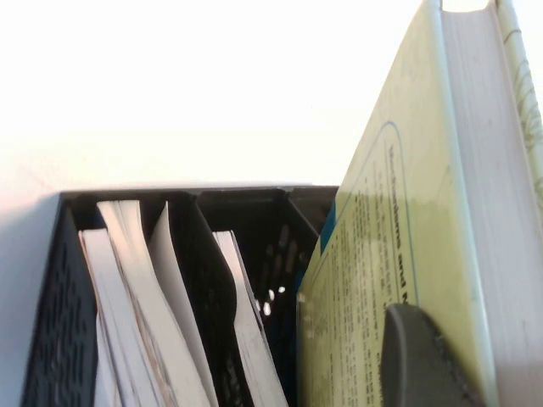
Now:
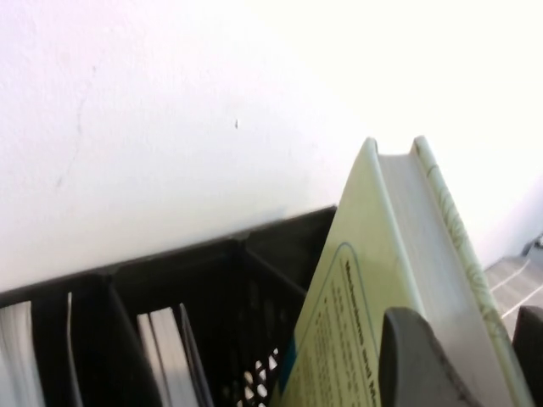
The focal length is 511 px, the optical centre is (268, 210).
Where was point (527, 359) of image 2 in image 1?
on the gripper
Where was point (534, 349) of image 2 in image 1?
on the gripper
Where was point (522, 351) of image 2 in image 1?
on the gripper
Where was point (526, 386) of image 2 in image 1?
on the gripper
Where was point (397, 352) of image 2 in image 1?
on the gripper
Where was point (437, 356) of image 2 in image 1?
on the gripper
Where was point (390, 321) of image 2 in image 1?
on the gripper
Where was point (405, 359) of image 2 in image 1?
on the gripper
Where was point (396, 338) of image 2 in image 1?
on the gripper
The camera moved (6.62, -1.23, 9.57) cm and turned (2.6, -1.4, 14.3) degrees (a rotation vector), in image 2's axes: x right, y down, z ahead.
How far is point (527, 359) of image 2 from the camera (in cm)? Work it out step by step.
Same point in image 1: it moves with the camera, so can't triangulate
Depth ≈ 10.8 cm
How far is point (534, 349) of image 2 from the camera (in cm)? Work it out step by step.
Same point in image 1: it moves with the camera, so can't triangulate
Depth ≈ 10.4 cm
